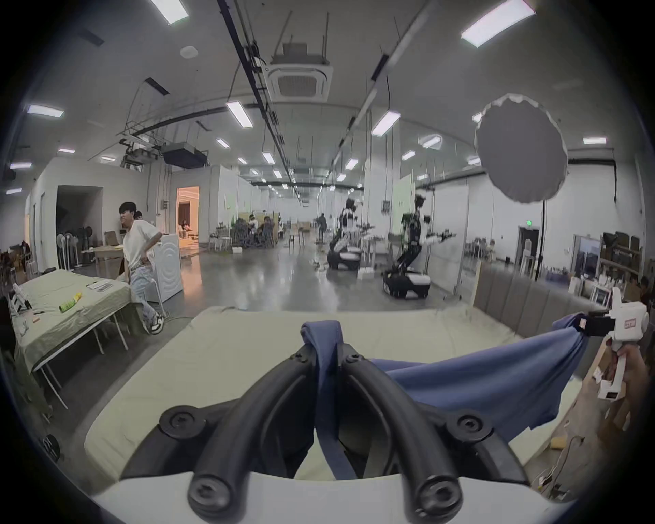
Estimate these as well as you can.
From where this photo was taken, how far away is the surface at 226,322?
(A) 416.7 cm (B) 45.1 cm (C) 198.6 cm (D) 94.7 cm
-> (D) 94.7 cm
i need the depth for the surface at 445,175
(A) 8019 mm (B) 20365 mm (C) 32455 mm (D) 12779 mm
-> (A) 8019 mm
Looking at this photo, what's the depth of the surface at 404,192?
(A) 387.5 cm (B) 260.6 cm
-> (A) 387.5 cm
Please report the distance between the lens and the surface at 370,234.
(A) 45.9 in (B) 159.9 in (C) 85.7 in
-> (B) 159.9 in
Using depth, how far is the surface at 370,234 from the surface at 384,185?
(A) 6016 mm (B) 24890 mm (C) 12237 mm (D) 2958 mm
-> (D) 2958 mm
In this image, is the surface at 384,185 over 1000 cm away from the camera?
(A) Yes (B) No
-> (B) No
